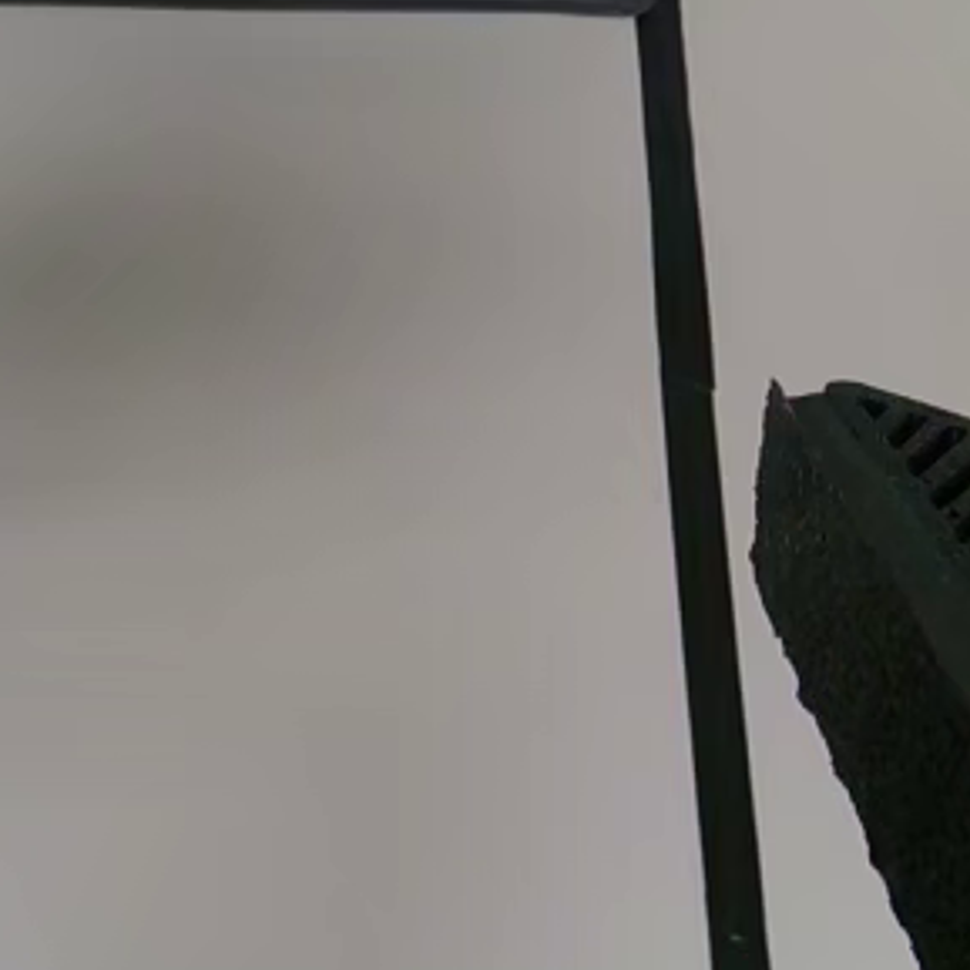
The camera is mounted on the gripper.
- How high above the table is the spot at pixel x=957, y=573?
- 34.7 cm
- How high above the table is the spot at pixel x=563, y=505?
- 0.0 cm
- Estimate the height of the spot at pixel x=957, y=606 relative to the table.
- 34.9 cm
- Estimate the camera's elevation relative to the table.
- 43.2 cm
